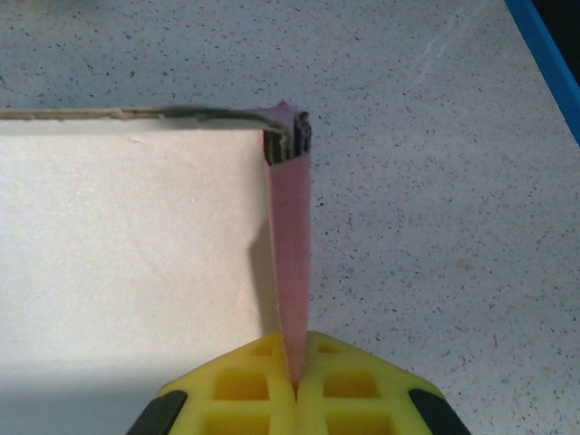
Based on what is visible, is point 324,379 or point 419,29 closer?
point 324,379

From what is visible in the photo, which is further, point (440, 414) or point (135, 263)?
point (135, 263)

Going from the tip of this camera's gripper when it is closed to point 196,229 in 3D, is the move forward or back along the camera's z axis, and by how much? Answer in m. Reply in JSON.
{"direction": "forward", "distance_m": 0.081}

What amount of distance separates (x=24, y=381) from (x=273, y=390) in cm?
14.3

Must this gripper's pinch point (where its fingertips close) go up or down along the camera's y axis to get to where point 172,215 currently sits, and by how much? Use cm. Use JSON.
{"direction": "up", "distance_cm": 3.8}

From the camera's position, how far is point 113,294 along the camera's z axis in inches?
6.37

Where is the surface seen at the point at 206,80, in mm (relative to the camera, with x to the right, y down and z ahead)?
(-59, -98, 245)

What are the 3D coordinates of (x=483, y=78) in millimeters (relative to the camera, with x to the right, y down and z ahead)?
(195, -145, 357)

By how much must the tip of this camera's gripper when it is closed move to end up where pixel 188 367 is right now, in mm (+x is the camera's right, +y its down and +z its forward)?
(-50, 34, 72)

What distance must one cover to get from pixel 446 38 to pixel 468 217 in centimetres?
20.6

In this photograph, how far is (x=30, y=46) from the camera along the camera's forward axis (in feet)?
0.70

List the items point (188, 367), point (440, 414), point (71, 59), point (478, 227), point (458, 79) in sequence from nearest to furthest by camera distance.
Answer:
point (440, 414)
point (188, 367)
point (71, 59)
point (478, 227)
point (458, 79)

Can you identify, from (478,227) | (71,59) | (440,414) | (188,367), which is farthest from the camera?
(478,227)

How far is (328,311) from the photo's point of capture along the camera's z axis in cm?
21.1

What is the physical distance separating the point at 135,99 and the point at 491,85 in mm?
336

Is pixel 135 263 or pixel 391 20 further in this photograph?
pixel 391 20

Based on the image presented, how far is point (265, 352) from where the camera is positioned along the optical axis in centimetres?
8.0

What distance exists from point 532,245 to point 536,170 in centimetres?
8.4

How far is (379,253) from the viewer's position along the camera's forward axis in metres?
0.24

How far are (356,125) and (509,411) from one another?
0.22 metres

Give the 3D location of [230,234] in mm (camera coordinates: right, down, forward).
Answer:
(-30, 7, 177)

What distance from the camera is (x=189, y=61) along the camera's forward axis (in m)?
0.25

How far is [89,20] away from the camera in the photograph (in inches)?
9.18

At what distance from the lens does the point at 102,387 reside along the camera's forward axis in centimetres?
15.5

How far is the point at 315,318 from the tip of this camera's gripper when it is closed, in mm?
117

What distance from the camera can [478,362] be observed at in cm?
23.1
